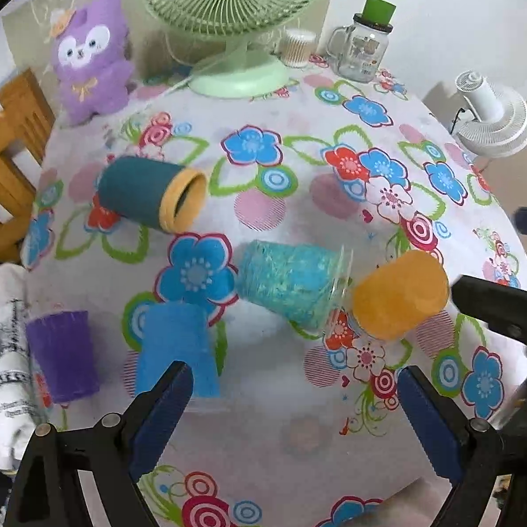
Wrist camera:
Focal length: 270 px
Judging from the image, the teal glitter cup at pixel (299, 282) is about 0.082 m long.
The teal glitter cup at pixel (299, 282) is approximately 0.057 m in width.
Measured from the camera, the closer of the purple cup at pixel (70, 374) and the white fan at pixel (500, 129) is the purple cup.
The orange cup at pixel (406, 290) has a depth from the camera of 0.186 m.
